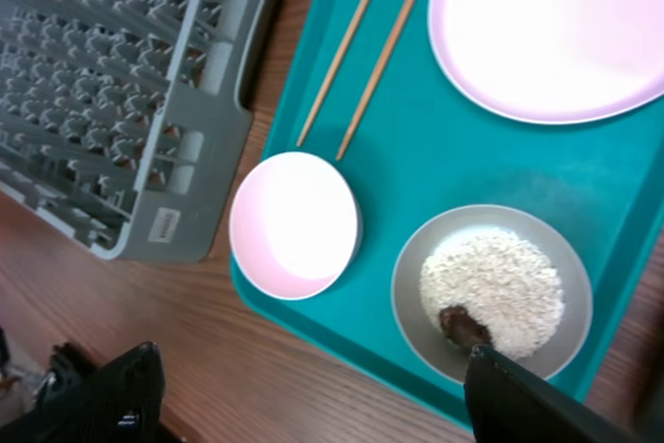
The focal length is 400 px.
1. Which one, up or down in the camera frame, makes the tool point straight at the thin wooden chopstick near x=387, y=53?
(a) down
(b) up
(b) up
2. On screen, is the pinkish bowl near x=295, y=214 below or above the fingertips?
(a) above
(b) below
(a) above
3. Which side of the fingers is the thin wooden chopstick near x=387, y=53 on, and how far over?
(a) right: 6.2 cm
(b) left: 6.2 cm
(a) right: 6.2 cm
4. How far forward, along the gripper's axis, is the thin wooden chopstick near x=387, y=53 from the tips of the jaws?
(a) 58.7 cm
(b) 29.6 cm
(b) 29.6 cm
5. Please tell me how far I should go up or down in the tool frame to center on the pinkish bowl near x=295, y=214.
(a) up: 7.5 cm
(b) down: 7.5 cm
(b) down: 7.5 cm
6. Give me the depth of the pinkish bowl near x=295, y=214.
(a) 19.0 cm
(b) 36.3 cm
(b) 36.3 cm
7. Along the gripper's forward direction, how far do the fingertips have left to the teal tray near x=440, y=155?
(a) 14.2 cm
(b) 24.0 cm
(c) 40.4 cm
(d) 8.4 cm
(b) 24.0 cm
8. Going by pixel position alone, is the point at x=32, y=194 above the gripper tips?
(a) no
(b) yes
(b) yes
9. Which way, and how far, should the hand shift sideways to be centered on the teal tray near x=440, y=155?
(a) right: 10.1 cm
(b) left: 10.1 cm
(a) right: 10.1 cm
